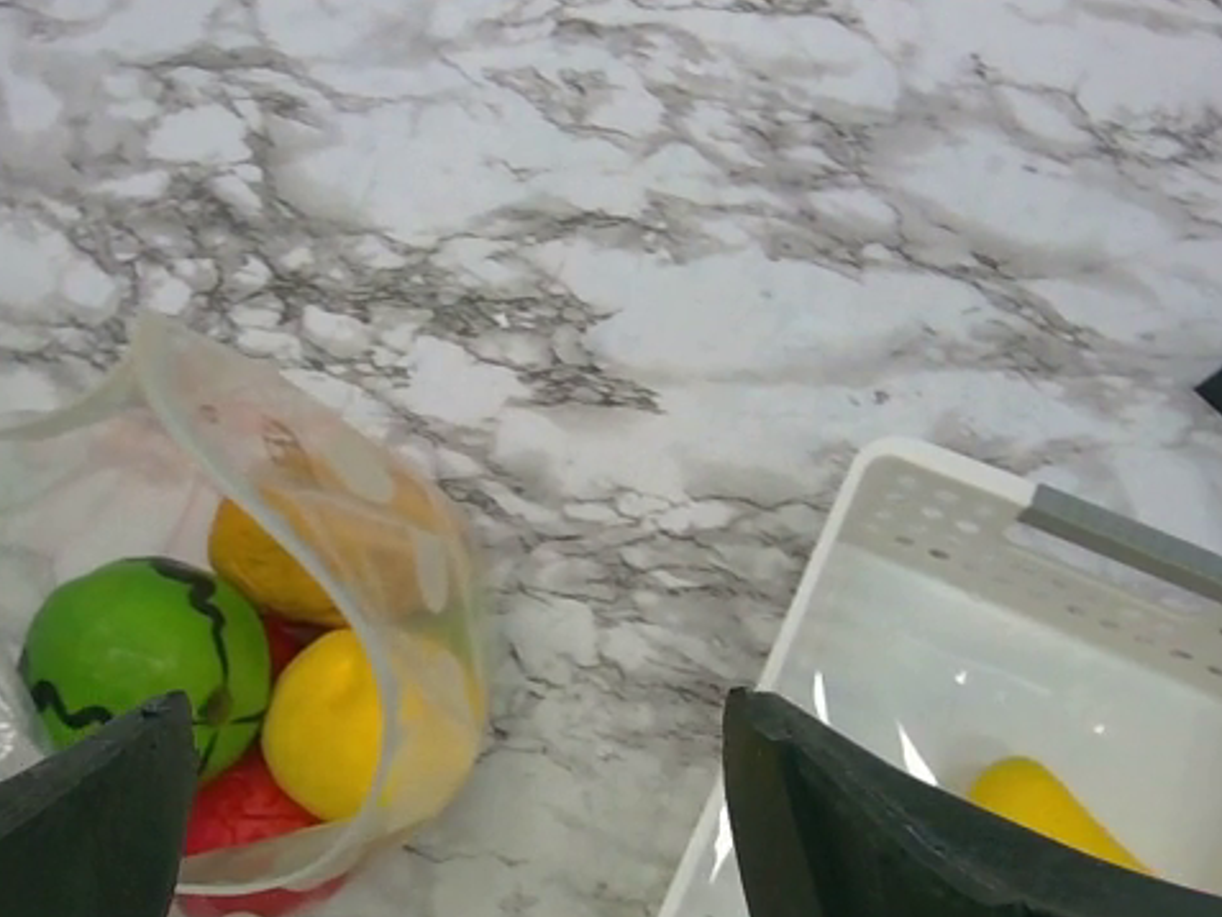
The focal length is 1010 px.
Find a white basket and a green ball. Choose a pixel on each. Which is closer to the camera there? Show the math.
White basket: pixel (982, 618), depth ≈ 43.8 cm
Green ball: pixel (139, 631), depth ≈ 30.8 cm
Depths: 30.8 < 43.8
Closer: green ball
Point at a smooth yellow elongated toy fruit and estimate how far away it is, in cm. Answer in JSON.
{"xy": [1015, 787], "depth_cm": 37.9}
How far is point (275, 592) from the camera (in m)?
0.35
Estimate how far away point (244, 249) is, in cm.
51.9
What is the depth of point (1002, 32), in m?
0.53
